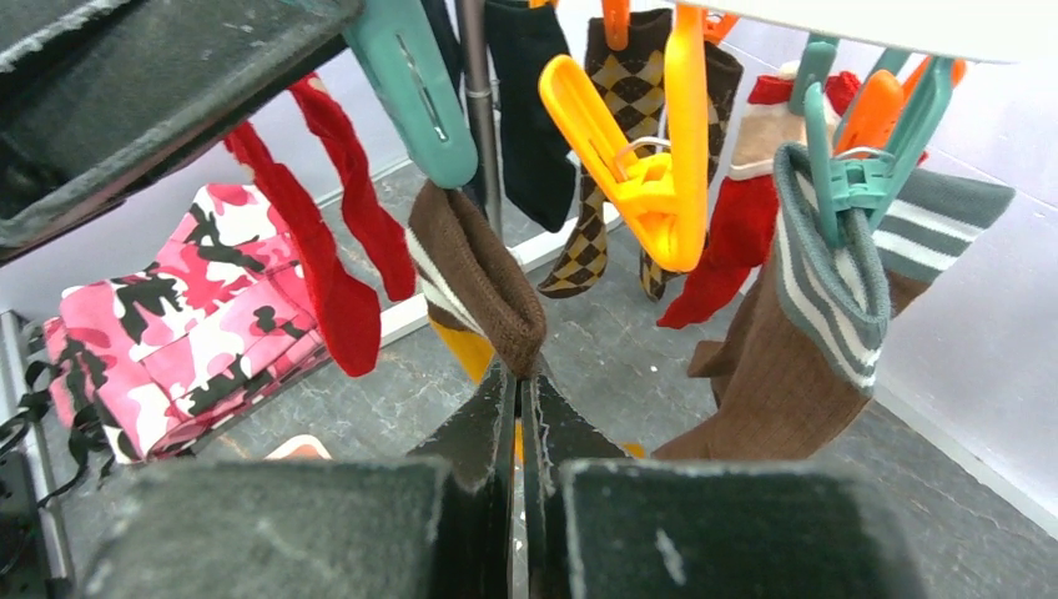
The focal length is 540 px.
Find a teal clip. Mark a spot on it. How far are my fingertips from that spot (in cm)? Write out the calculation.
Where the fingertips would meet: at (520, 362), depth ≈ 15.0 cm
Teal clip: at (391, 40), depth ≈ 11.6 cm
Forward = object depth - fingertip depth = 11.6 - 15.0 = -3.4 cm
Right of the fingertips ≈ -2.8 cm
Down from the fingertips ≈ -7.3 cm
Straight-line distance = √(forward² + right² + down²) = √((-3.4)² + (-2.8)² + (-7.3)²) = 8.5 cm
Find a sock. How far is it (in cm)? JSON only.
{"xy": [483, 300], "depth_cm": 13.9}
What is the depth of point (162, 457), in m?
0.53
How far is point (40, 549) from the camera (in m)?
0.49
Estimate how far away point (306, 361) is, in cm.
58.2
